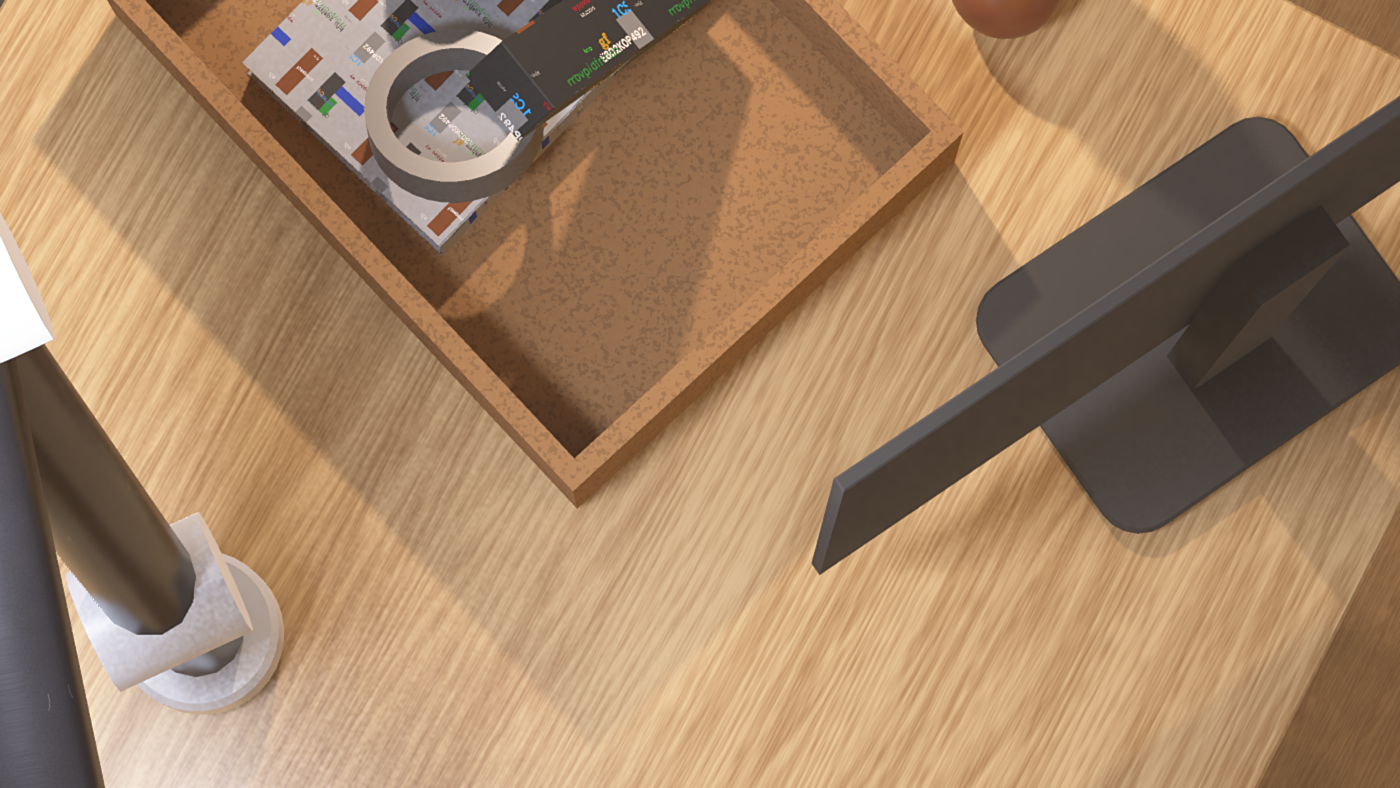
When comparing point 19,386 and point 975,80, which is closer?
point 19,386

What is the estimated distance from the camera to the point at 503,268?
217.0 centimetres

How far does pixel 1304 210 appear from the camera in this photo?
1.88 meters

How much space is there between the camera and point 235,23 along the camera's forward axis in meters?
2.19

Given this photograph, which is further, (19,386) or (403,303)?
(403,303)

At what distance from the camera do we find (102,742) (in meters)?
2.13

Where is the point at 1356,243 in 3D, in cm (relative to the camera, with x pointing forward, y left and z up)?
(216.6, -38.0, 8.7)

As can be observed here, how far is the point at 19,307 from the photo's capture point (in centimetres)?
155.2

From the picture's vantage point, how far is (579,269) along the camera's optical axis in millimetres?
2170

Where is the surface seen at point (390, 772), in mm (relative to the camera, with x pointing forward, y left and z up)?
(2125, 176, -215)

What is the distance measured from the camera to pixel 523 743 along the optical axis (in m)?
2.13

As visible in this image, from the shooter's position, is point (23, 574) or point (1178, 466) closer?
point (23, 574)

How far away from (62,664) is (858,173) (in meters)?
0.72

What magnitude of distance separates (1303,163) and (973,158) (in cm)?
45.8

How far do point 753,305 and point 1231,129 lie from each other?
0.31 m

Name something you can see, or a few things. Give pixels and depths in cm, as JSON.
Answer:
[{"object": "monitor", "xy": [1194, 375], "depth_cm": 211.9}]

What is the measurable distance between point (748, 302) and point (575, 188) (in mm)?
147

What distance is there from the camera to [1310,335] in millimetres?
2157
